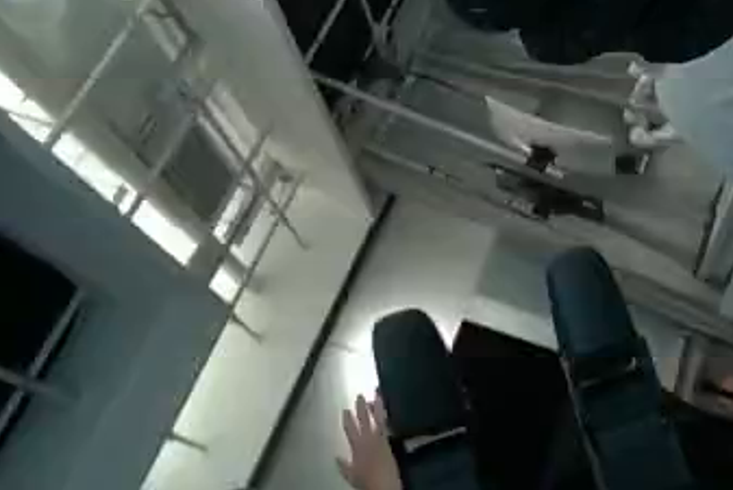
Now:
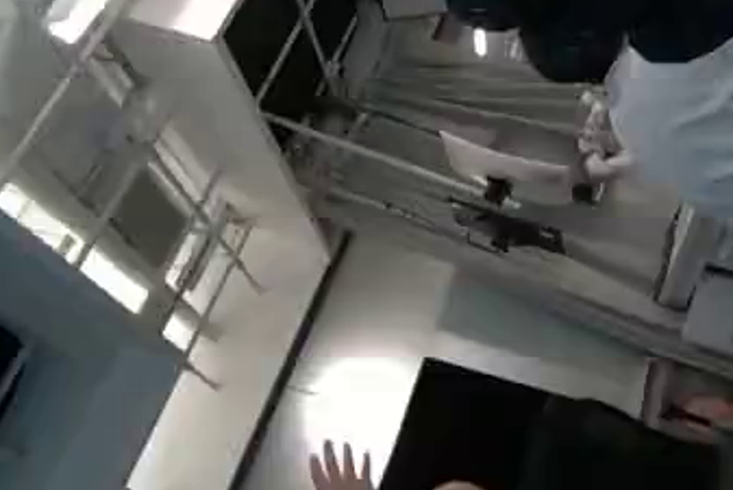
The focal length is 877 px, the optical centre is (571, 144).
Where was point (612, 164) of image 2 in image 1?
[656, 136]
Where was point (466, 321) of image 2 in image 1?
[504, 286]
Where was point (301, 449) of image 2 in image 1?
[339, 403]
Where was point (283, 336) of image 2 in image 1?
[326, 293]
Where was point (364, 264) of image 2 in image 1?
[406, 226]
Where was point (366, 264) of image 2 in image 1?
[409, 226]
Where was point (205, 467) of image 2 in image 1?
[247, 416]
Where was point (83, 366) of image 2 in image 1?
[133, 314]
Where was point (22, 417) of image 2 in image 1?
[75, 359]
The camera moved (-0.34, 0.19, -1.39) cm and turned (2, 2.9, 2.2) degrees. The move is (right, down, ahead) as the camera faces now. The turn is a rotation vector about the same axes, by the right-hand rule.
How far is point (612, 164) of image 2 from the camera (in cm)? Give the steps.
Same point in image 1: (656, 136)
Lens distortion: small
With the camera's turn undone = (656, 136) rotated by (-2, -2.9, -2.2) degrees = (612, 164)
Shift in x = 612 - 612 = 0 px, too small to triangulate
Estimated depth ≈ 450.3 cm
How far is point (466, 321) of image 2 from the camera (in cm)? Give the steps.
Same point in image 1: (504, 286)
Lens distortion: small
With the camera's turn undone = (504, 286) rotated by (-2, -2.9, -2.2) degrees = (465, 322)
Shift in x = 465 - 466 = -1 px, too small to triangulate
Estimated depth ≈ 464.4 cm
